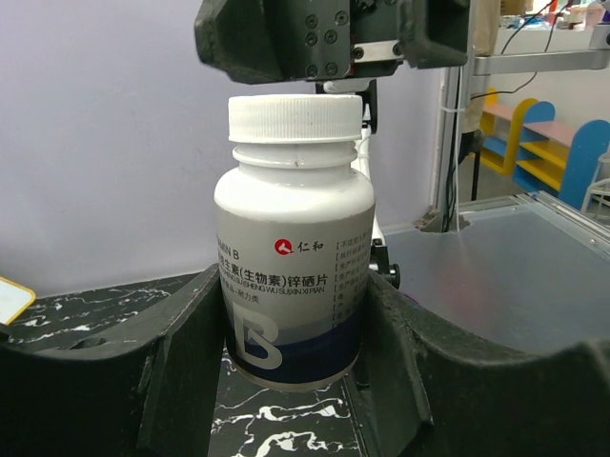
### How far from the camera would you say the spot at 20,299 is in cm? Spell it out.
sixty-six centimetres

### How far from the camera would you say the spot at 499,176 is in cm? Spell it out.
two hundred forty-eight centimetres

### How far from the camera would you say the spot at 152,443 is in cm? Spell it out.
seven centimetres

### How far from the camera would you say the spot at 584,237 is in cm? Spell it out.
seventy centimetres

### How far from the camera would you say the spot at 51,57 is in cm? Spell it out.
fifty-eight centimetres

### How far from the camera would you say the spot at 445,113 is in cm? Spell it out.
sixty-eight centimetres

